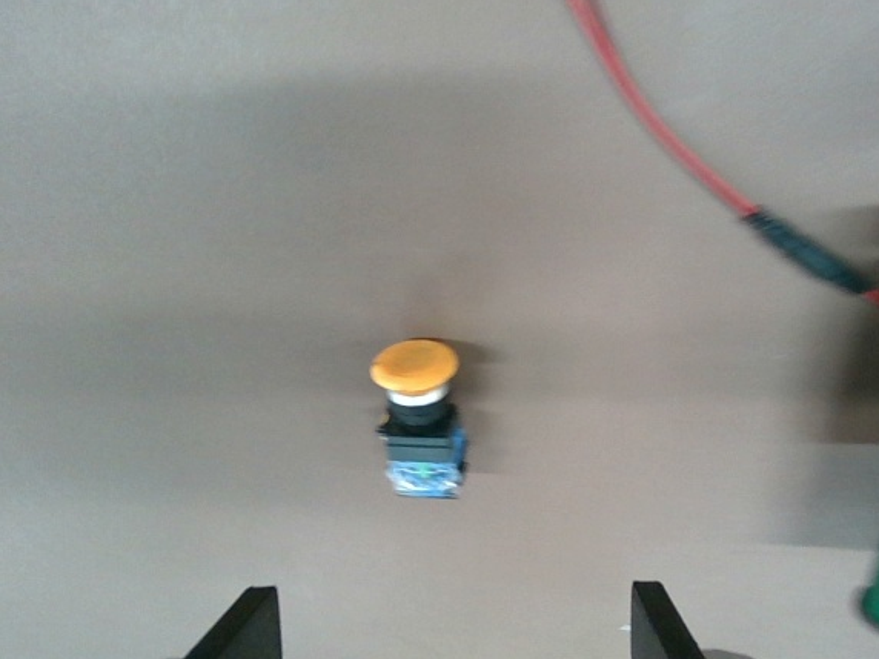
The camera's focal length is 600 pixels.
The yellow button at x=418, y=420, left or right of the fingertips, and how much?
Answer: Left 26 mm.
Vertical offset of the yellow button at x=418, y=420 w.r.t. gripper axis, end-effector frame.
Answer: Up 29 mm.
